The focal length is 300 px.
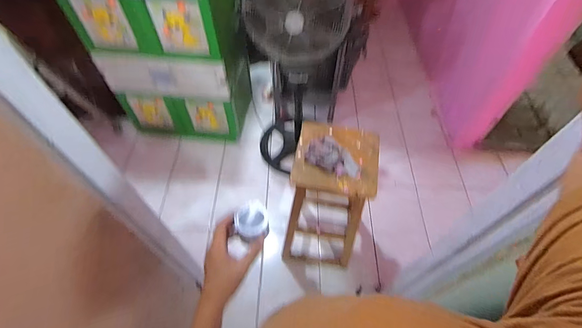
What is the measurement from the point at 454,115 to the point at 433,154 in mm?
326

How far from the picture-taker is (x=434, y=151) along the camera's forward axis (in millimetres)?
2224

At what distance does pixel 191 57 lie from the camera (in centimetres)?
162.0

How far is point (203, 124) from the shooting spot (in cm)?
200.6

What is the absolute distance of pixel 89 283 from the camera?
0.56m

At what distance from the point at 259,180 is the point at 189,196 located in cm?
46.7

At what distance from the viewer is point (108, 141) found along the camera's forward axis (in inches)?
84.57

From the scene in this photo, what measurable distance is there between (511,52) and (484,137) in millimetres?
554

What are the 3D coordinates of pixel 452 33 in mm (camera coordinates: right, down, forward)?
(1163, -939, 2172)

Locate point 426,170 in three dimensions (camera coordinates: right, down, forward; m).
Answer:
(0.965, 0.048, 2.141)

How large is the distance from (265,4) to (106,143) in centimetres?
153.7

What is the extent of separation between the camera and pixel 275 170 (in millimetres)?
2078

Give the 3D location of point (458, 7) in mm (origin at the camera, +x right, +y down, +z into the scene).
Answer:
(1160, -1083, 2088)

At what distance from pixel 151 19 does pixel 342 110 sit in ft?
4.37

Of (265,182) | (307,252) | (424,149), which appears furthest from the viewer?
(424,149)

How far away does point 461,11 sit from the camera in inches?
80.90

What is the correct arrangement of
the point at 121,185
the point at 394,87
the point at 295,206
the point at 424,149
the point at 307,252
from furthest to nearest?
the point at 394,87, the point at 424,149, the point at 307,252, the point at 295,206, the point at 121,185

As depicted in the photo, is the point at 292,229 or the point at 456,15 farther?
the point at 456,15

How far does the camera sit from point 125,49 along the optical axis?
1594 millimetres

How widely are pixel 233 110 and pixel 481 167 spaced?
1.67 meters

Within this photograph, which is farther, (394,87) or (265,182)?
(394,87)

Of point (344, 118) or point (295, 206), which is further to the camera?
point (344, 118)

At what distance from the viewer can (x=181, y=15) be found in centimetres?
138.9
